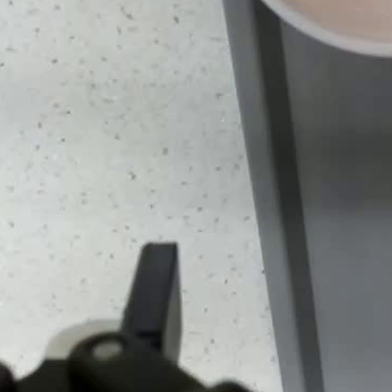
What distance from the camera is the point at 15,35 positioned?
33.2 cm

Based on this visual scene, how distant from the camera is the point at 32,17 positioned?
12.88 inches

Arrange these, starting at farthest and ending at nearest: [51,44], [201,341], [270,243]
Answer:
1. [201,341]
2. [270,243]
3. [51,44]

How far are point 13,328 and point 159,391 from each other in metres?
0.325

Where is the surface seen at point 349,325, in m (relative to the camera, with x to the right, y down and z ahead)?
(0.078, 0.065, 0.390)

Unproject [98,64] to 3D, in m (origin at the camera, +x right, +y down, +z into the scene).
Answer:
(-0.042, -0.056, 0.335)

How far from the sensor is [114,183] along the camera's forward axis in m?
0.363

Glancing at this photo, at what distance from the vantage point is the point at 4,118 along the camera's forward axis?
0.352 meters

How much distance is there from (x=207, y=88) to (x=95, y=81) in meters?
0.049

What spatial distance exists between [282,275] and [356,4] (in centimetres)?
18.4

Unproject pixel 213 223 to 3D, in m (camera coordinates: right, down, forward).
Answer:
(0.008, 0.013, 0.370)

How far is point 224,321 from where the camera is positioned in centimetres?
39.8

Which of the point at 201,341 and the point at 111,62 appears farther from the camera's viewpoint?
the point at 201,341

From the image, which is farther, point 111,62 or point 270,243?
point 270,243

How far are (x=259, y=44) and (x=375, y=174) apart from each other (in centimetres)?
8.0

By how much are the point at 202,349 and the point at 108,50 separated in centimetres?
16.6

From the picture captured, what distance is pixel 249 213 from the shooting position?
0.364 meters

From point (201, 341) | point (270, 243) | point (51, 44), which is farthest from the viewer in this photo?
point (201, 341)

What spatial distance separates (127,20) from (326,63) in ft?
0.277

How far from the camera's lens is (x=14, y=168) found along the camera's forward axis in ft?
1.194

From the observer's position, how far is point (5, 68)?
33.9 cm

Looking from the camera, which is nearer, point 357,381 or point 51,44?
point 51,44

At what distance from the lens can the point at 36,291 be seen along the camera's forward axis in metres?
0.399
